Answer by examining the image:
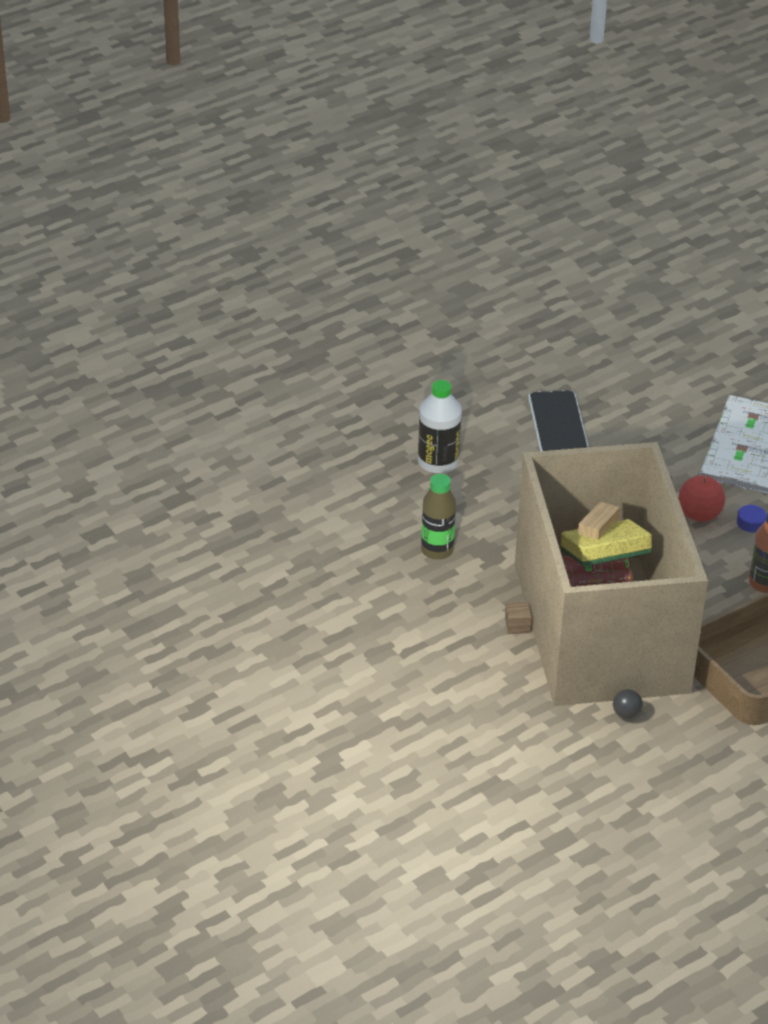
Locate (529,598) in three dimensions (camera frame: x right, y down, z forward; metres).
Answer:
(0.214, 0.127, 3.475)

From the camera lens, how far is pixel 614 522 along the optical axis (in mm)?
3440

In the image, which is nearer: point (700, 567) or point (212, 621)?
point (700, 567)

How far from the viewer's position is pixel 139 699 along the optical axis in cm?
334.8

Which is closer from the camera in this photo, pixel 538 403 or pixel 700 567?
pixel 700 567

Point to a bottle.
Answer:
(438,519)

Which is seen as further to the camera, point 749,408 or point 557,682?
point 749,408

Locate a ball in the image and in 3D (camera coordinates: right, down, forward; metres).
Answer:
(627, 704), at (0.341, 0.269, 3.308)

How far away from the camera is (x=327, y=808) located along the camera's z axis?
3201 millimetres

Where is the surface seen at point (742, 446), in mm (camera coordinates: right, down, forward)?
(573, -105, 3779)

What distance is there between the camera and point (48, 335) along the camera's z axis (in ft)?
13.073

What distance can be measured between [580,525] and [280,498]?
0.535 metres

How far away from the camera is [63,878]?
310.0cm

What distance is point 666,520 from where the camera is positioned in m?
3.395

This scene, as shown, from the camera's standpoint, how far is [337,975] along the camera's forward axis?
299.0 centimetres

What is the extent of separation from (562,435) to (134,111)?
1234mm

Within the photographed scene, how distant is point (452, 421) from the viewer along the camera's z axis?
367.1cm

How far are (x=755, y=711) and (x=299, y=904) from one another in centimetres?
71.3

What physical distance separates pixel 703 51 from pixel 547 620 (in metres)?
1.800
